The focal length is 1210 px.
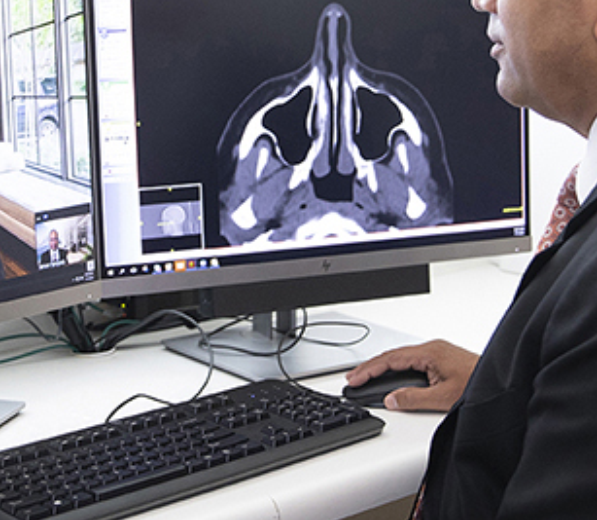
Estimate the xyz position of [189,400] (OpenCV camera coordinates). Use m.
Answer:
(-0.14, 0.18, 1.56)

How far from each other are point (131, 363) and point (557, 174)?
0.88m

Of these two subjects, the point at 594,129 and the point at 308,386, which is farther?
the point at 308,386

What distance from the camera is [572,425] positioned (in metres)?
1.01

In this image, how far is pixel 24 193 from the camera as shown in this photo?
5.16 ft

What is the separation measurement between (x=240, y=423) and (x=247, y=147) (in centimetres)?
45

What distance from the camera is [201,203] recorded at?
5.65 feet

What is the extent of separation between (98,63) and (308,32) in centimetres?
31

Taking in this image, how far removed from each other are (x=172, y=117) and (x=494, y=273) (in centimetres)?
92

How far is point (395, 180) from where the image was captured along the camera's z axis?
6.00ft

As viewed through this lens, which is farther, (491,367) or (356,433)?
(356,433)

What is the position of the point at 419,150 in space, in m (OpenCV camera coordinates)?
(0.18, -0.16, 1.84)

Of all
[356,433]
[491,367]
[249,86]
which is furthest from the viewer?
[249,86]

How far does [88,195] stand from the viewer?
5.43 ft

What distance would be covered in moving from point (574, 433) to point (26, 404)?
845 mm

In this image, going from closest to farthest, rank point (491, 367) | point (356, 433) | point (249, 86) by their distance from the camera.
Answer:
point (491, 367) → point (356, 433) → point (249, 86)

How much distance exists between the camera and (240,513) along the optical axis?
1.28m

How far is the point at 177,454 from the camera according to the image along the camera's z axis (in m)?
1.35

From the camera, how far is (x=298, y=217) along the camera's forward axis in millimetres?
1781

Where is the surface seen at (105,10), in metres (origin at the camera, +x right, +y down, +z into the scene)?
(-0.26, -0.34, 1.65)

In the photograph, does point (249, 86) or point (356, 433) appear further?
point (249, 86)

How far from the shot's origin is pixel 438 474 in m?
1.26

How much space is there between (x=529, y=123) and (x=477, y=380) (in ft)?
2.62
